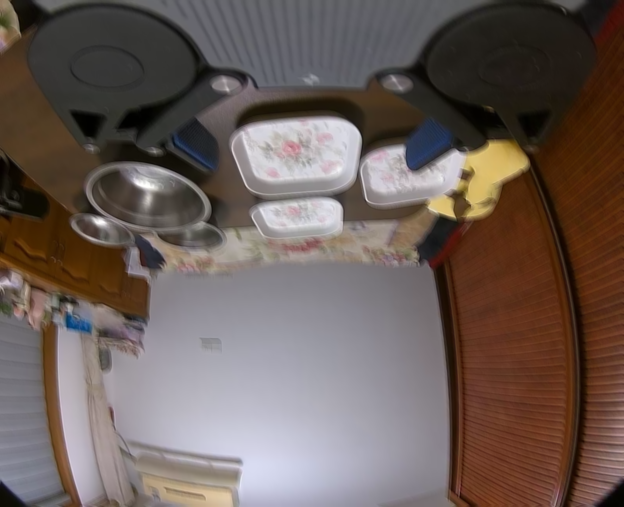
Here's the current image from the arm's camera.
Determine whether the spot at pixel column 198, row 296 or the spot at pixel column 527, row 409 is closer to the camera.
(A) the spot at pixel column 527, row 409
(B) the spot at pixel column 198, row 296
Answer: (A) the spot at pixel column 527, row 409
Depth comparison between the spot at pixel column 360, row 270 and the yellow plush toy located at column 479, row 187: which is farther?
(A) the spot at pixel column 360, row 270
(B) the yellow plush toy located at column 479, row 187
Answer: (A) the spot at pixel column 360, row 270
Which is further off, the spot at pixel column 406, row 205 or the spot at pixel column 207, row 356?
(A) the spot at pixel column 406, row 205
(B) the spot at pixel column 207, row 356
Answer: (B) the spot at pixel column 207, row 356
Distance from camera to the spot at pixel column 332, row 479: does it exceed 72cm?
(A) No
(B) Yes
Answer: (B) Yes
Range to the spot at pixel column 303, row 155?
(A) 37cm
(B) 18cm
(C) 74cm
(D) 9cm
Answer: (A) 37cm
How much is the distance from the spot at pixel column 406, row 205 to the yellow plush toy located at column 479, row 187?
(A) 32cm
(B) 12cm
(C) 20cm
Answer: (C) 20cm
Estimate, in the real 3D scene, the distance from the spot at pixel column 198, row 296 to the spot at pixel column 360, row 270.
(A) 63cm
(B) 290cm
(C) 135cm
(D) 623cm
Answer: (C) 135cm
